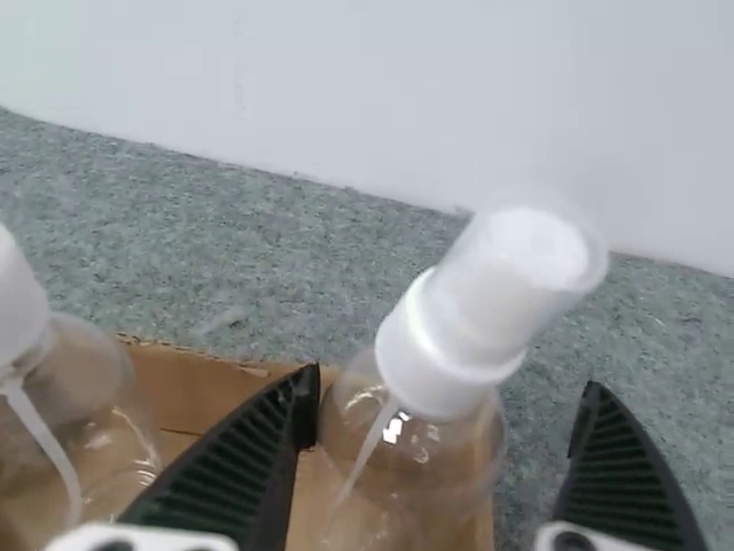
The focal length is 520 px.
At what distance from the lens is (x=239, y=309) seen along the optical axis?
9.25 inches

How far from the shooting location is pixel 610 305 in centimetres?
26.2

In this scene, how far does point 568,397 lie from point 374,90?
0.174 m

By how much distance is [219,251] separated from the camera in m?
0.258

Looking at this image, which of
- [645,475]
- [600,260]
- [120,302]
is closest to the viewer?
[645,475]

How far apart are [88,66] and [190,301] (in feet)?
0.518

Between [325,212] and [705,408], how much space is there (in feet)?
0.673

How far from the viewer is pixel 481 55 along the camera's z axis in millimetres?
243

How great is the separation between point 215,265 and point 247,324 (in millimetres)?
40

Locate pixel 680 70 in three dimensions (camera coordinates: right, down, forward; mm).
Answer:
(135, -92, 231)

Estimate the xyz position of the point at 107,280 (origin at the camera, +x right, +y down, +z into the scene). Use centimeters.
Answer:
(-12.4, 0.2, 23.8)

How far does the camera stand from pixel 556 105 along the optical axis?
25.2 centimetres

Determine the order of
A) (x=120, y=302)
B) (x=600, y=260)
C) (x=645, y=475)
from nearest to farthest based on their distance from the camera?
(x=645, y=475), (x=120, y=302), (x=600, y=260)

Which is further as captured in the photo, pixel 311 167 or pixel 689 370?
pixel 311 167

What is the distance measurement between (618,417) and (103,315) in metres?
0.206

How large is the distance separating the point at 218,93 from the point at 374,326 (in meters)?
0.157

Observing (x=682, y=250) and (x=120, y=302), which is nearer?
(x=120, y=302)

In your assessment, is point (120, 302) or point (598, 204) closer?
point (120, 302)

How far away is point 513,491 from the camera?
0.192 meters

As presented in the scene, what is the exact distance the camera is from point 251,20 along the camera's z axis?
9.98 inches

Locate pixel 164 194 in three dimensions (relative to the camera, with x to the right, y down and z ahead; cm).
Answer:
(-11.7, -4.5, 28.4)

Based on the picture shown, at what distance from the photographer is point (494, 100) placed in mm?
256

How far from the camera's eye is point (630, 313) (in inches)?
10.25
